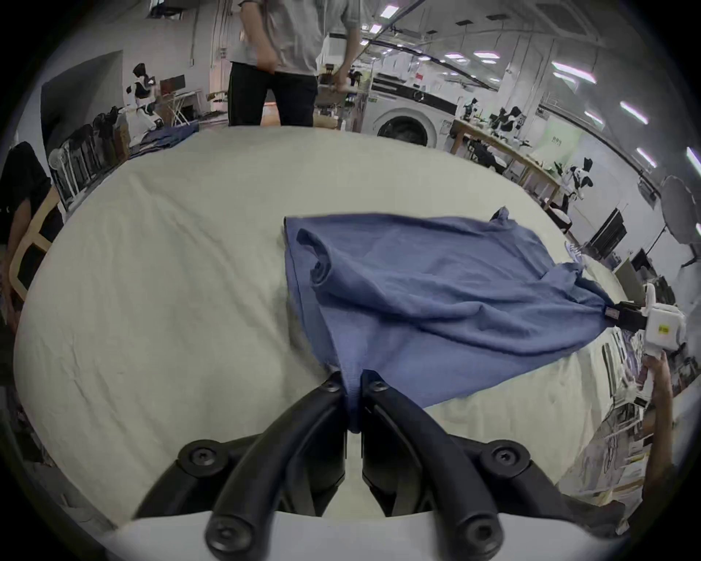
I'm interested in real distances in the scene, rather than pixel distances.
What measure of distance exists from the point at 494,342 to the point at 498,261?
15.1 cm

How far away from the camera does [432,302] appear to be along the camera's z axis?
19.8 centimetres

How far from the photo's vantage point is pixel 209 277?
209 millimetres

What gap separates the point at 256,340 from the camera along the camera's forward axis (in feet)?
0.595

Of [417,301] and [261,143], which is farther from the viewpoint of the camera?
[261,143]

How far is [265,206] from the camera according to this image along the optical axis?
303 mm

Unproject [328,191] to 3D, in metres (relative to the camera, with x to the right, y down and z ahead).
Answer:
(-0.042, -0.167, 0.362)

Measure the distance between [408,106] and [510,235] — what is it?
110.3 cm

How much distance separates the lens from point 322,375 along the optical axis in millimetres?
168

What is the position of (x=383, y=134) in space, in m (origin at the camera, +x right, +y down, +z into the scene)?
(0.208, -0.937, 1.112)

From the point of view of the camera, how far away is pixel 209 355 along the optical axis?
0.528 ft

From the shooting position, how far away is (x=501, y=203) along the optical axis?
0.564 m

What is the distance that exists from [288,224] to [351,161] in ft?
1.082

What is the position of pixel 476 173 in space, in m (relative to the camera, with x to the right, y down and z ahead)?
(0.549, -0.470, 0.724)

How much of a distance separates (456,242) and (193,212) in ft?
1.423

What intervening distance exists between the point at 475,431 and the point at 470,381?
0.051m

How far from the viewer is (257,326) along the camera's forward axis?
189mm

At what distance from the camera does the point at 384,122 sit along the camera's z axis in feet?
3.376

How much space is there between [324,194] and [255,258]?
18.6cm

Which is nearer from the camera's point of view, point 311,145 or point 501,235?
point 501,235

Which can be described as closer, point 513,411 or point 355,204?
point 513,411

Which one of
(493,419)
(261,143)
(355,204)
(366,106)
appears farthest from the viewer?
(366,106)

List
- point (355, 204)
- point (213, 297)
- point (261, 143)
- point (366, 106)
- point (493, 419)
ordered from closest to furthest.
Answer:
point (493, 419)
point (213, 297)
point (355, 204)
point (261, 143)
point (366, 106)
